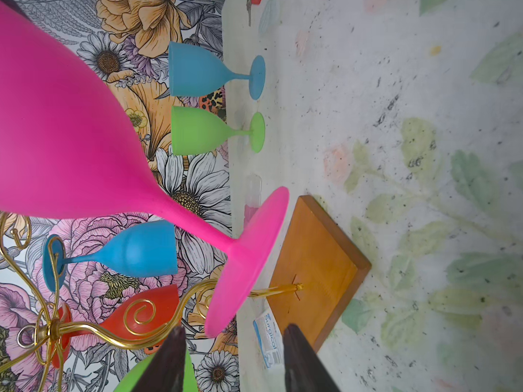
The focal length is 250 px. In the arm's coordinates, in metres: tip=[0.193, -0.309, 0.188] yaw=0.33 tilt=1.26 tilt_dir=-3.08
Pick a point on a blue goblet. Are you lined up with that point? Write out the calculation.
Blue goblet: at (137, 254)
Spot straight below the gripper: (515, 266)
Offset right in the image ≈ -0.271 m
Offset up in the image ≈ -0.071 m (as if seen from straight overhead; perspective puts the point's pixel above the landing spot)
Image right, in the arm's axes = (cos(yaw), sin(yaw)) = (cos(0.33), sin(0.33)) = (0.946, 0.324)
Image up, in the arm's axes = (-sin(yaw), cos(yaw)) = (-0.324, 0.946)
Move = offset right · image right + offset up · image up = -0.271 · (0.946, 0.324) + (-0.071) · (-0.324, 0.946) = (-0.233, -0.155) m
Target = tip + move = (0.193, -0.309) + (-0.233, -0.155) = (-0.040, -0.464) m
Length of the move = √((-0.233)² + (-0.155)²) = 0.280 m
Lined up (within 0.02 m)? 0.280 ≥ 0.02, so no
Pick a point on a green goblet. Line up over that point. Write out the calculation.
Green goblet: at (201, 131)
Spot straight below the gripper: (515, 266)
Offset right in the image ≈ -0.359 m
Offset up in the image ≈ 0.090 m
Image right, in the arm's axes = (cos(yaw), sin(yaw)) = (cos(0.33), sin(0.33)) = (0.946, 0.324)
Image up, in the arm's axes = (-sin(yaw), cos(yaw)) = (-0.324, 0.946)
Move = offset right · image right + offset up · image up = -0.359 · (0.946, 0.324) + 0.090 · (-0.324, 0.946) = (-0.369, -0.031) m
Target = tip + move = (0.193, -0.309) + (-0.369, -0.031) = (-0.176, -0.340) m
Length of the move = √((-0.369)² + (-0.031)²) = 0.370 m
Already lined up (within 0.02 m)? 0.370 ≥ 0.02, so no
